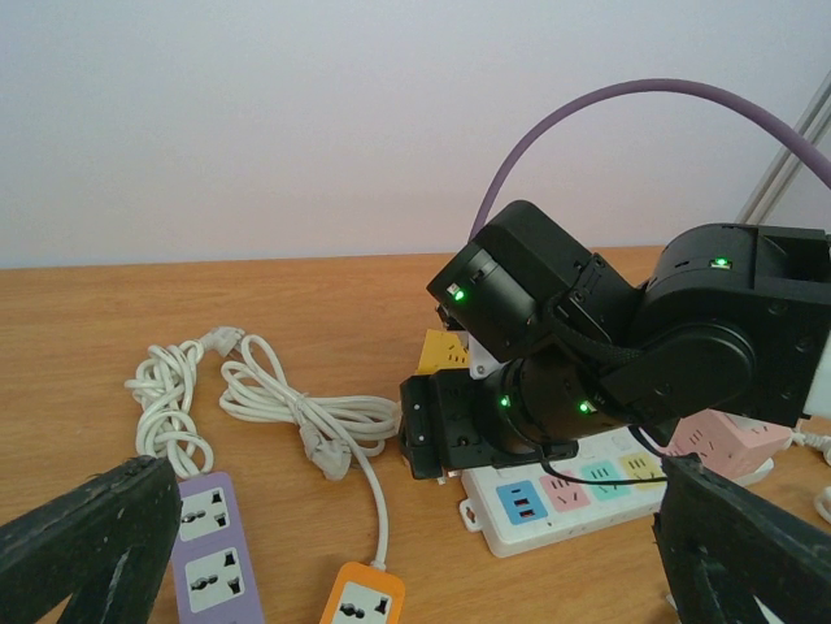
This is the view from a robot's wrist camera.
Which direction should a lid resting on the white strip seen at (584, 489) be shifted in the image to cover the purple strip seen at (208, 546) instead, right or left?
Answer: left
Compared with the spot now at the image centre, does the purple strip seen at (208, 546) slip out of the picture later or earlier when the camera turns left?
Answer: later
